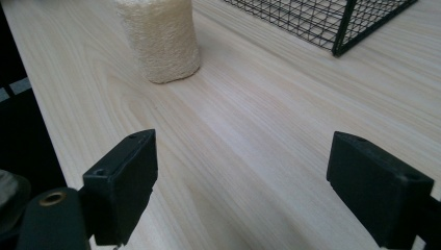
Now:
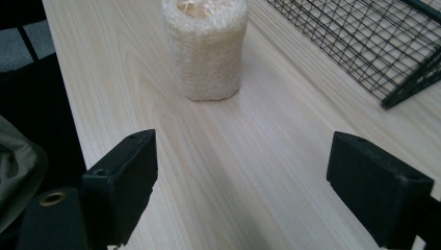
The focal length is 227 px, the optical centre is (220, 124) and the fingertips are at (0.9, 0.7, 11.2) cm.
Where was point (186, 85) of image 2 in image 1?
[148, 68]
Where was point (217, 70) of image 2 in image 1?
[172, 45]
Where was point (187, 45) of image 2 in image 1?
[137, 20]
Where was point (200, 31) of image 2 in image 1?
[144, 3]
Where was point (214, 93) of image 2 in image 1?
[176, 71]
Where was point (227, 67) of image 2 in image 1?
[181, 41]
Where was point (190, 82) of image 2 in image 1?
[151, 63]
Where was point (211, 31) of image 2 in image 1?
[155, 2]
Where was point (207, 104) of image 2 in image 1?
[172, 84]
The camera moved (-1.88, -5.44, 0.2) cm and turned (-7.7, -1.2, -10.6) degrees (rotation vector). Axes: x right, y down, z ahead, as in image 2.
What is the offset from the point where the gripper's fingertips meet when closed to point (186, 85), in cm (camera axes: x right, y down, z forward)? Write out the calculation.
In image 1: (148, 68)
Lens distortion: small
Without the rotation = (148, 68) rotated by (7.7, 1.2, 10.6) degrees = (165, 22)
Shift in y = 22 − 85 = -63 px
Pixels from centre = 22 − 124 = -102 px
Depth = (focal length × move down − pixels from centre × move ahead) ÷ shift = (227 × (-5.44) − (-102) × 0.2) ÷ (-63) = (-1234.88 − (-20.4)) ÷ (-63) = -1214.48 ÷ (-63) = 19.3 cm
Right of the camera = (x − centre x) × depth ÷ focal length = (186 − 220) × 19.3 ÷ 227 = -2.9 cm
Down from the camera = (y − centre y) × depth ÷ focal length = (85 − 124) × 19.3 ÷ 227 = -3.3 cm
From the fingertips = (right, down, depth) − fingertips = (-2.9, -3.3, 19.3) − (0.9, 0.7, 11.2) = (-3.8, -4.0, 8.1) cm
Is that point where the fingertips would close? no
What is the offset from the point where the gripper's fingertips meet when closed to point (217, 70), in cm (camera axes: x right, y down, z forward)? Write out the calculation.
In image 1: (172, 45)
Lens distortion: small
Without the rotation = (172, 45) rotated by (7.7, 1.2, 10.6) degrees = (193, 2)
Shift in y = 2 − 70 = -68 px
Pixels from centre = 2 − 124 = -122 px
Depth = (focal length × move down − pixels from centre × move ahead) ÷ shift = (227 × (-5.44) − (-122) × 0.2) ÷ (-68) = (-1234.88 − (-24.4)) ÷ (-68) = -1210.48 ÷ (-68) = 17.8 cm
Right of the camera = (x − centre x) × depth ÷ focal length = (217 − 220) × 17.8 ÷ 227 = -0.2 cm
Down from the camera = (y − centre y) × depth ÷ focal length = (70 − 124) × 17.8 ÷ 227 = -4.2 cm
From the fingertips = (right, down, depth) − fingertips = (-0.2, -4.2, 17.8) − (0.9, 0.7, 11.2) = (-1.1, -4.9, 6.6) cm
Is that point where the fingertips would close? no
